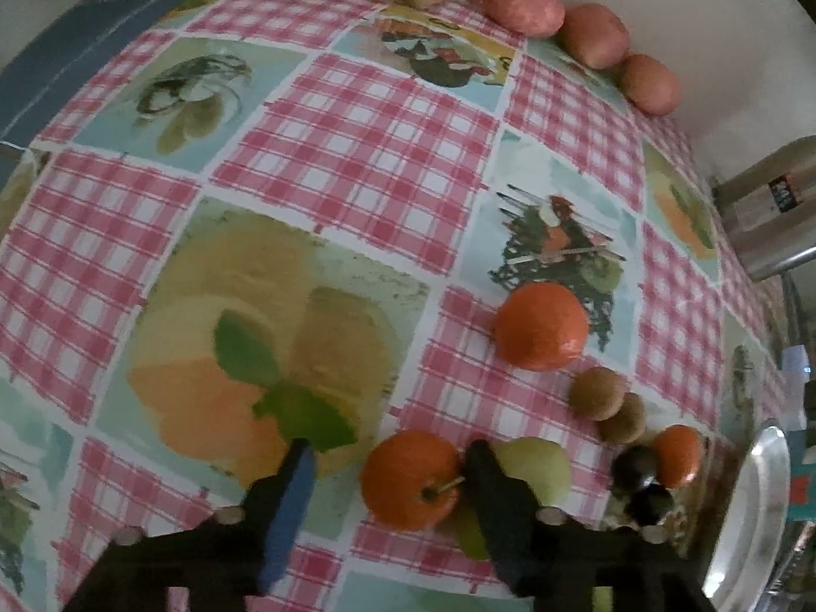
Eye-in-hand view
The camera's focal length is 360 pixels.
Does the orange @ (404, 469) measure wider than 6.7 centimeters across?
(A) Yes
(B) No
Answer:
B
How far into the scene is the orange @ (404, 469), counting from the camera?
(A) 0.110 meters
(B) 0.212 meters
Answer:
A
